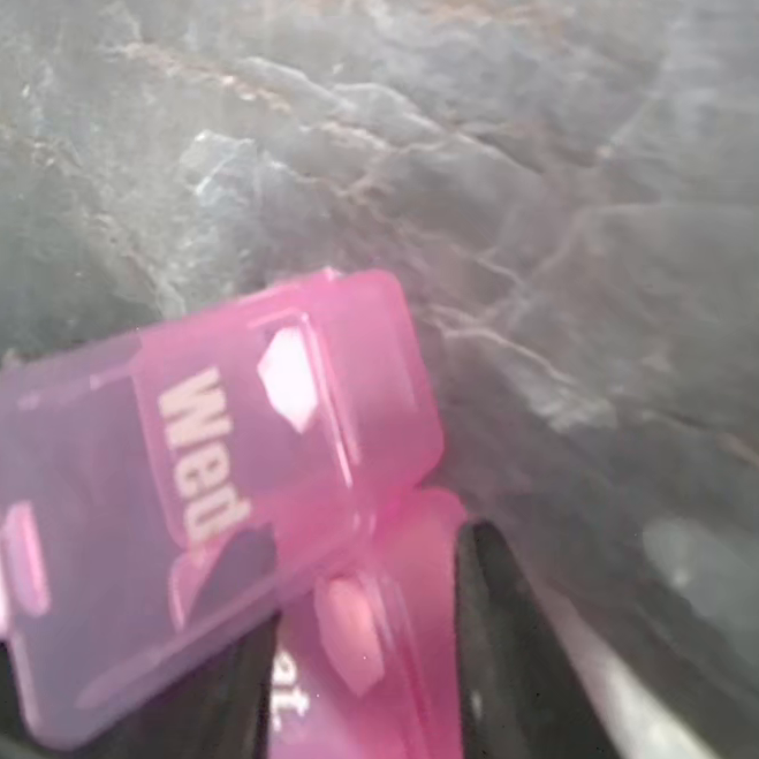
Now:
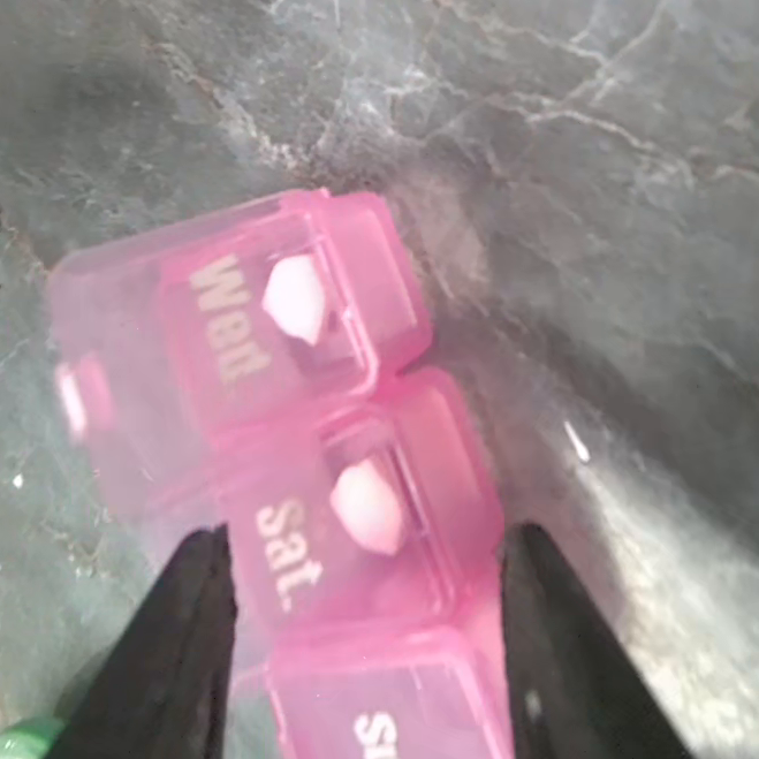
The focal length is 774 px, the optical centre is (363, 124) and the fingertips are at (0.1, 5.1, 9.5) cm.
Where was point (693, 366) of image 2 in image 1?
[627, 633]
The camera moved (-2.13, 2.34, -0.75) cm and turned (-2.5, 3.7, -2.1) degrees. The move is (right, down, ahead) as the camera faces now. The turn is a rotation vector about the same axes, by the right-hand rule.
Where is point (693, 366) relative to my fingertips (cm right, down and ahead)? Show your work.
Match in image 1: (627, 633)
Lens distortion: small
Without the rotation = (627, 633) rotated by (2.5, -3.7, 2.1) degrees = (549, 585)
Disparity in y = 585 - 366 = 219 px
Pixels from centre = 585 - 124 = 461 px
Depth = (focal length * move down - pixels from centre * move ahead) / disparity = (774 * 2.34 - 461 * (-0.75)) / 219 = (1811.16 - (-345.75)) / 219 = 2156.91 / 219 = 9.8 cm
Right of the camera: about 4.2 cm
Down from the camera: about 2.9 cm
Offset = (right, down, depth) - fingertips = (4.2, 2.9, 9.8) - (0.1, 5.1, 9.5) = (4.1, -2.2, 0.3) cm
Between the fingers? no
